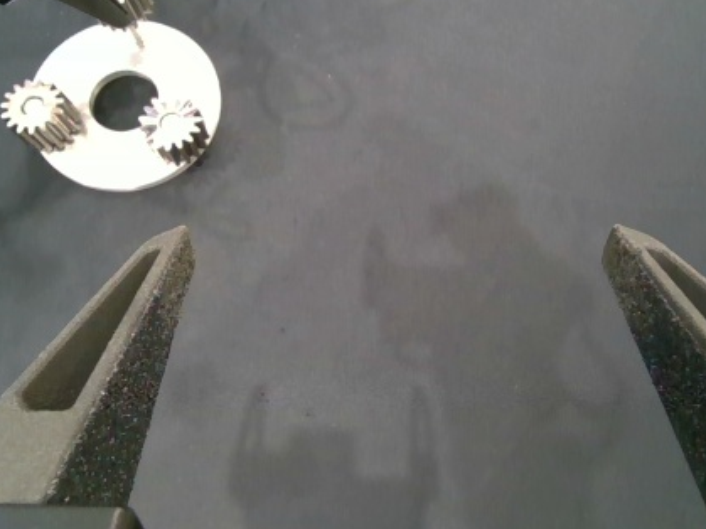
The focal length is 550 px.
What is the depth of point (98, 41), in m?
0.407
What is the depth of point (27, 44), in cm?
41.5
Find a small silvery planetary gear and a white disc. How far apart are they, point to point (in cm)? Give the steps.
Small silvery planetary gear: pixel (42, 117), depth ≈ 36.6 cm
White disc: pixel (110, 160), depth ≈ 38.5 cm
Difference across the image ≈ 4.5 cm
Depth difference = 38.5 − 36.6 = 1.9 cm
Straight-line distance = √(difference across the image² + depth difference²) = √(4.5² + 1.9²) = 4.9 cm
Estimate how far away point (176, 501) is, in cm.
34.1
